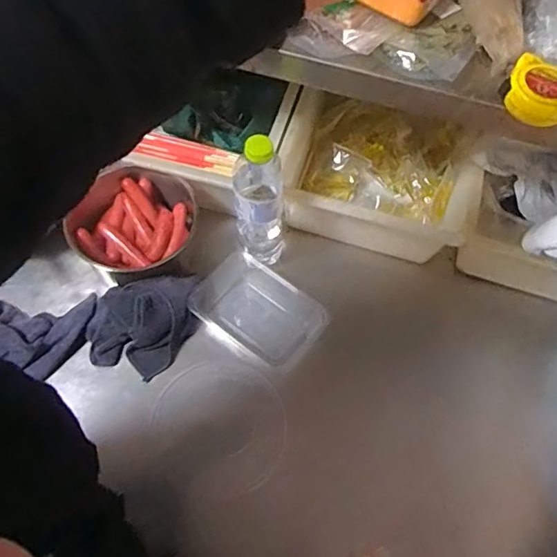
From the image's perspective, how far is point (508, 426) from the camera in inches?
29.06

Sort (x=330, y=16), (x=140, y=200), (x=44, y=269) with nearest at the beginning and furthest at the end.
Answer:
(x=330, y=16)
(x=44, y=269)
(x=140, y=200)

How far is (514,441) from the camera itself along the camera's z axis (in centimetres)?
72.3

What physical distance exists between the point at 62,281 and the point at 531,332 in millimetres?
652

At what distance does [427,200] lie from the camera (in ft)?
2.653

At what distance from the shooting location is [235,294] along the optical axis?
77.7 centimetres

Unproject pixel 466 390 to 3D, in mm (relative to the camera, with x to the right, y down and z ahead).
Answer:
(278, 165, 794)

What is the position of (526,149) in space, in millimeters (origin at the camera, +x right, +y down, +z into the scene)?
(328, -170, 708)

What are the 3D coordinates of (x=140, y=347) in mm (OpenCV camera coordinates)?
(-182, 92, 708)

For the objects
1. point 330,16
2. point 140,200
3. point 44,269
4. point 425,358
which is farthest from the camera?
point 425,358

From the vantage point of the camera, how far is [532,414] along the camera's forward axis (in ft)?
2.388

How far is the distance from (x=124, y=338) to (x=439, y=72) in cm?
49.0

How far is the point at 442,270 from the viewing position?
84.2cm

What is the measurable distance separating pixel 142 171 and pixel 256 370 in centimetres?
32.5

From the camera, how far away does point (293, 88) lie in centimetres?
77.8

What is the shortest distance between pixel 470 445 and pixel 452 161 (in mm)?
420

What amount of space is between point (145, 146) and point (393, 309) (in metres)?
0.465

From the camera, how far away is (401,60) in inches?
22.56

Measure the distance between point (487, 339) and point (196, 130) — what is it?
0.539 metres

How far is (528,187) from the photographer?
0.739 metres

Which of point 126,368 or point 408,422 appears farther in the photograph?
point 408,422

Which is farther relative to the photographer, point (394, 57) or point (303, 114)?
point (303, 114)
